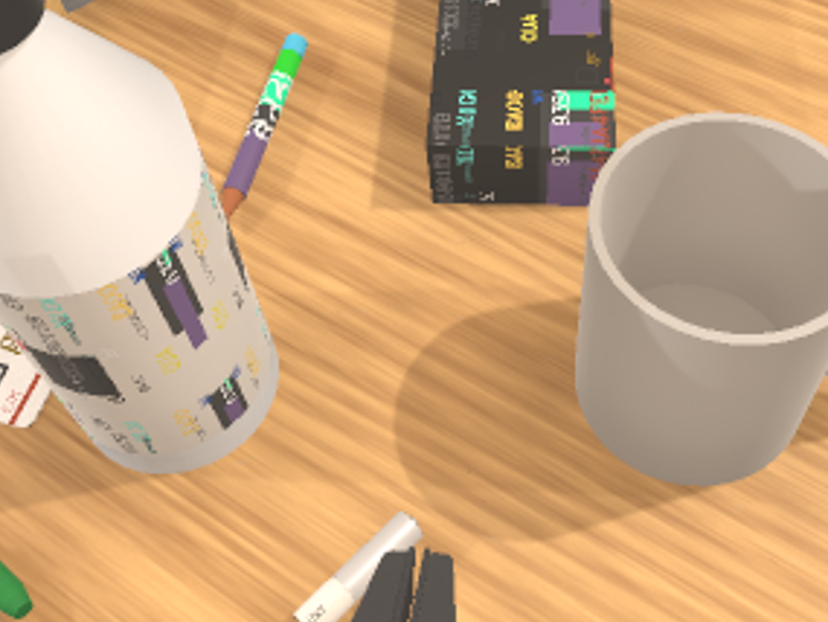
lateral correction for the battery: left
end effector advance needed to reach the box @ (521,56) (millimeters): 295
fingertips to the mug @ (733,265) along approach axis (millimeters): 243
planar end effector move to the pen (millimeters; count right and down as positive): (-94, -16)
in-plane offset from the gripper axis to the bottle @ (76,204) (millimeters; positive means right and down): (-91, -19)
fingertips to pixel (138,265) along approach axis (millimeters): 138
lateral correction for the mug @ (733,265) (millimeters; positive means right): 81
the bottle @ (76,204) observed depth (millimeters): 242
